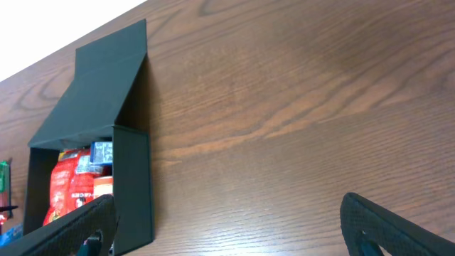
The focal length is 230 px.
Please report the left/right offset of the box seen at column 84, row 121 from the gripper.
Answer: 235 millimetres to the left.
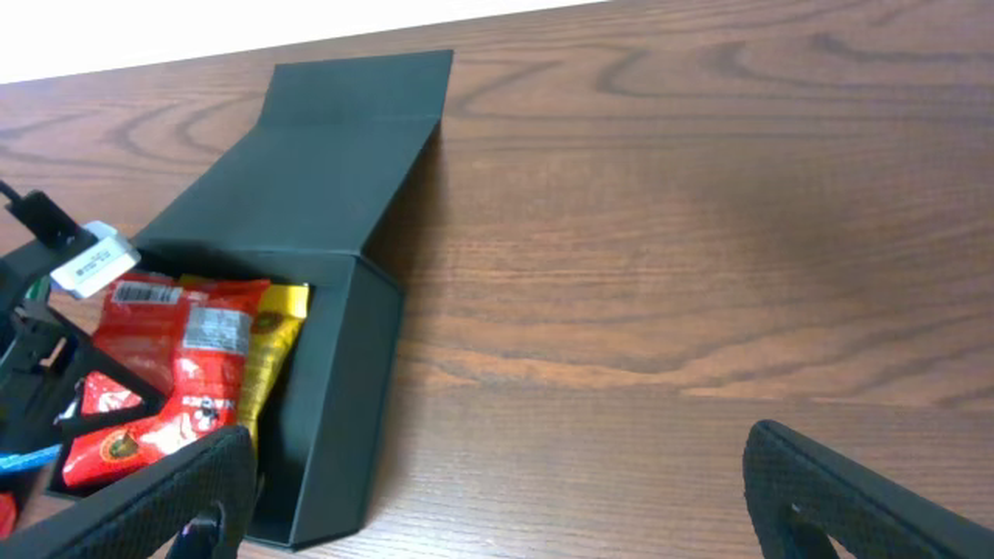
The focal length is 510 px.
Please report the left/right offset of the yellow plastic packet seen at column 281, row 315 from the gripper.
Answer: 171 millimetres to the left.
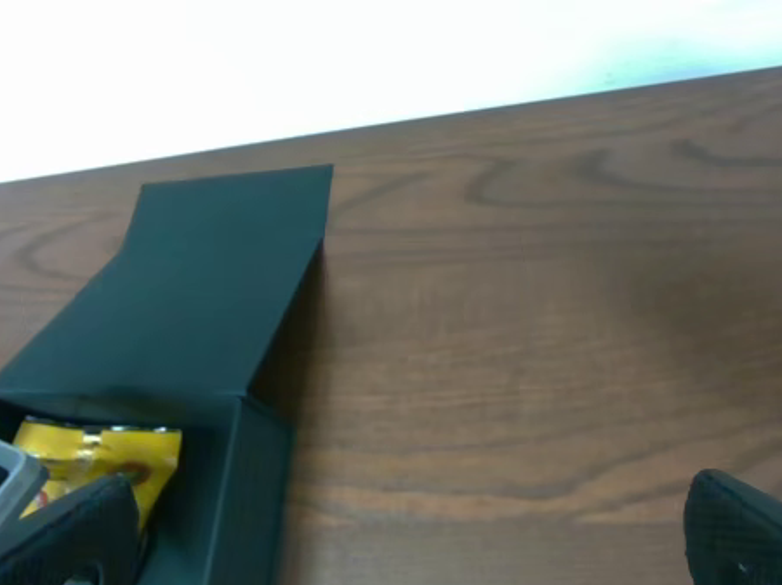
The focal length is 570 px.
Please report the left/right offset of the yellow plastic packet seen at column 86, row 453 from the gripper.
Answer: 230 millimetres to the left.
